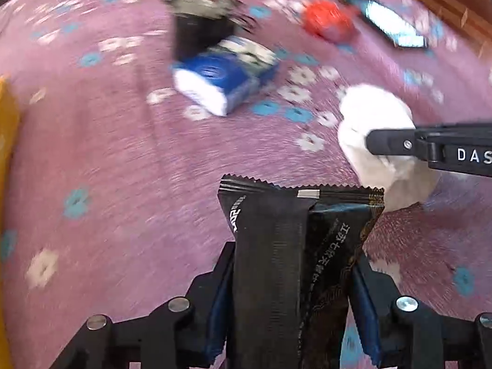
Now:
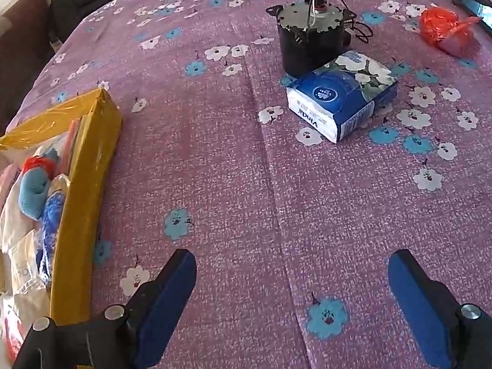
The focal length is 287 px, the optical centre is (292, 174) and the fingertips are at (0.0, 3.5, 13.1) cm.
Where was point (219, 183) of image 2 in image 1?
[114, 160]
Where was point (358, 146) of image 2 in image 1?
[242, 118]
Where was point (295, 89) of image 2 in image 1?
[183, 70]
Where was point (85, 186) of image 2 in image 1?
out of view
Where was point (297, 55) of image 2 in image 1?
[186, 42]
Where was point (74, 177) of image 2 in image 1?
out of view
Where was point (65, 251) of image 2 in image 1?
out of view
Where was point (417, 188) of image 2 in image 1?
[301, 150]
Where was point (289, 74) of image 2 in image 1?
[178, 60]
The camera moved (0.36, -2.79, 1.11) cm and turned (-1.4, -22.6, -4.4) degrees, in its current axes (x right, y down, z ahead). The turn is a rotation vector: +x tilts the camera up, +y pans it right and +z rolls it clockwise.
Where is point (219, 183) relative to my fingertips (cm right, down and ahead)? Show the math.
Match in image 1: (114, 160)
Lens distortion: too large to triangulate
Depth by eye ≈ 20.0 cm
Right of the camera = (x - centre x) * depth / focal length = (219 - 292) * 20.0 / 287 = -5.1 cm
Down from the camera = (y - centre y) * depth / focal length = (183 - 174) * 20.0 / 287 = 0.6 cm
Offset = (right, down, depth) - fingertips = (-5.1, 0.6, 20.0) - (0.0, 3.5, 13.1) = (-5.1, -2.9, 6.9) cm
Between the fingers? no
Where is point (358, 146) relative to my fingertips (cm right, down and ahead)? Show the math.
Match in image 1: (242, 118)
Lens distortion: small
Without the rotation = (242, 118) rotated by (1.4, 22.6, 4.4) degrees = (362, 111)
Parallax in y = 111 - 146 = -35 px
Pixels from centre = 111 - 174 = -63 px
Depth = (focal length * move down - pixels from centre * move ahead) / parallax = (287 * (-2.79) - (-63) * 1.11) / (-35) = (-800.73 - (-69.93)) / (-35) = -730.8 / (-35) = 20.9 cm
Right of the camera = (x - centre x) * depth / focal length = (358 - 292) * 20.9 / 287 = 4.8 cm
Down from the camera = (y - centre y) * depth / focal length = (146 - 174) * 20.9 / 287 = -2.0 cm
Offset = (right, down, depth) - fingertips = (4.8, -2.0, 20.9) - (0.0, 3.5, 13.1) = (4.8, -5.5, 7.8) cm
Between the fingers? no
